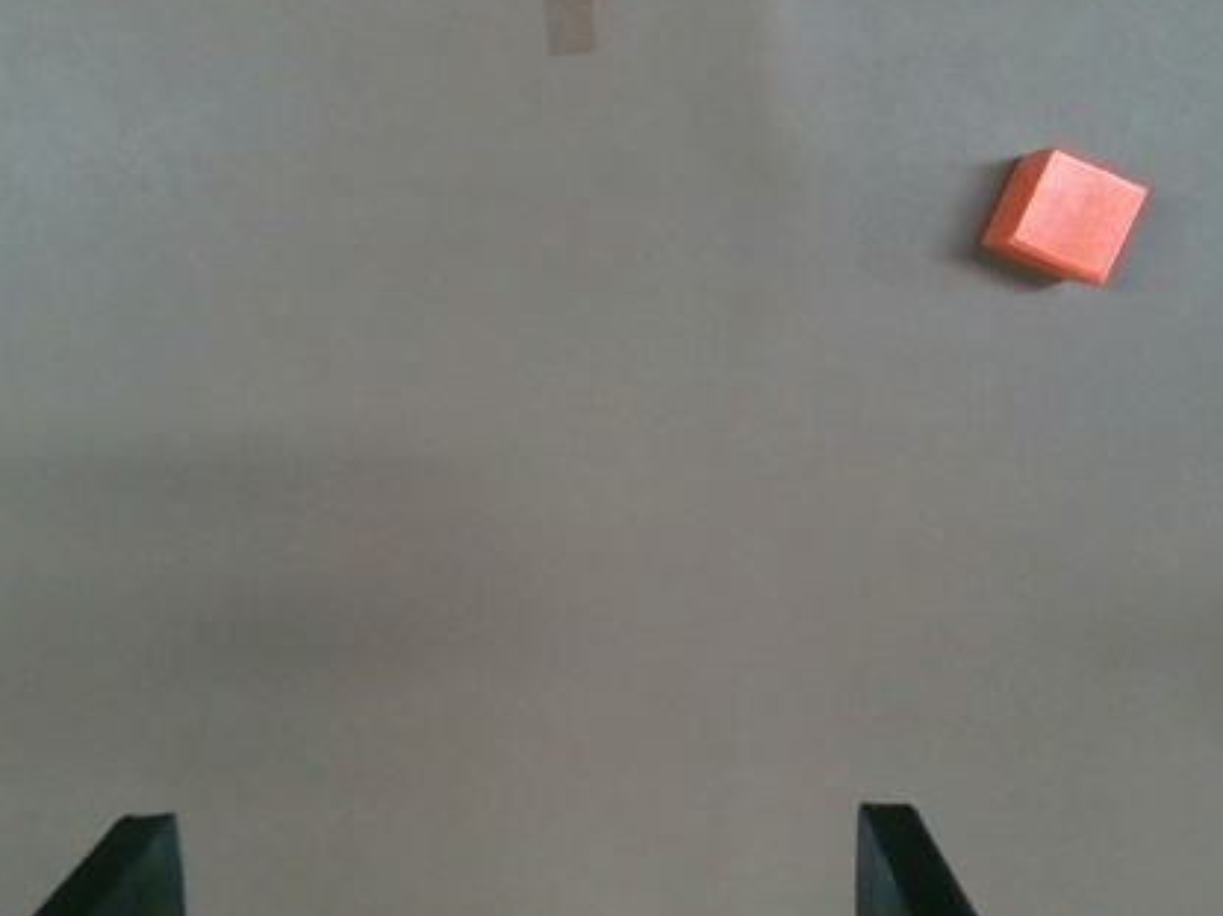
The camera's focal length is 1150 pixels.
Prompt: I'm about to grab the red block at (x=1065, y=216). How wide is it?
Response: 0.056 m

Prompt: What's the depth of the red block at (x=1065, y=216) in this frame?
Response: 0.524 m

